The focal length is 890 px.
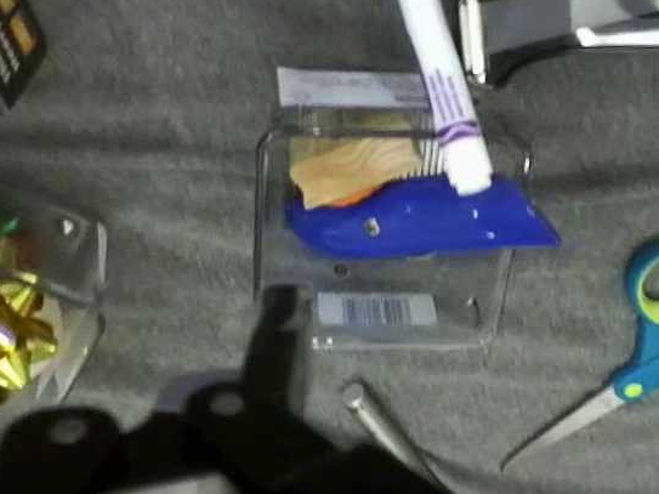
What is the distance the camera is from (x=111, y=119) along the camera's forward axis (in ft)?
1.358

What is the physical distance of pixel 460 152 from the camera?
0.329 metres

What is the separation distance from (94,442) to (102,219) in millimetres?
345

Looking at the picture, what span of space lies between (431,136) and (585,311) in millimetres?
173

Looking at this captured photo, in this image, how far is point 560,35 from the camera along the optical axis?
12.86 inches

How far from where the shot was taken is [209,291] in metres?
0.461

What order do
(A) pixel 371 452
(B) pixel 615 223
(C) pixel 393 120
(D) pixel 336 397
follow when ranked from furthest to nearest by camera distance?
(D) pixel 336 397
(B) pixel 615 223
(C) pixel 393 120
(A) pixel 371 452

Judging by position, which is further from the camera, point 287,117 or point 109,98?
point 109,98

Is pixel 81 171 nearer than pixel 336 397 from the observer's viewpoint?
Yes

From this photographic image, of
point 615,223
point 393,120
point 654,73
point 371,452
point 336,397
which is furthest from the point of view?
point 336,397

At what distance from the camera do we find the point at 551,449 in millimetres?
538

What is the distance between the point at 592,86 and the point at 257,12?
154 millimetres

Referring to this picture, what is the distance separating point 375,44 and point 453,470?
0.907 ft

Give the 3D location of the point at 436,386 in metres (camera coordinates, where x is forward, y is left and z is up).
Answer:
(0.502, -0.061, -0.079)

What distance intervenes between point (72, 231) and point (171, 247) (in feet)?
0.155

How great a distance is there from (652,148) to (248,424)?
35.4 cm

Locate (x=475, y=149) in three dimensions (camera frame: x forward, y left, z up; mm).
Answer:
(329, -55, 36)

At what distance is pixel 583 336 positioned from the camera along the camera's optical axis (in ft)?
1.596

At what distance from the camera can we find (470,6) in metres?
0.311

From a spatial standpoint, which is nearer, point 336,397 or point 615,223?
point 615,223

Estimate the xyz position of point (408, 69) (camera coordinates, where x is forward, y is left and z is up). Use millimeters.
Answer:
(401, -36, 81)

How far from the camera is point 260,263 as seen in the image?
403mm

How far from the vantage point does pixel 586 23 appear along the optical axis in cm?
31.9
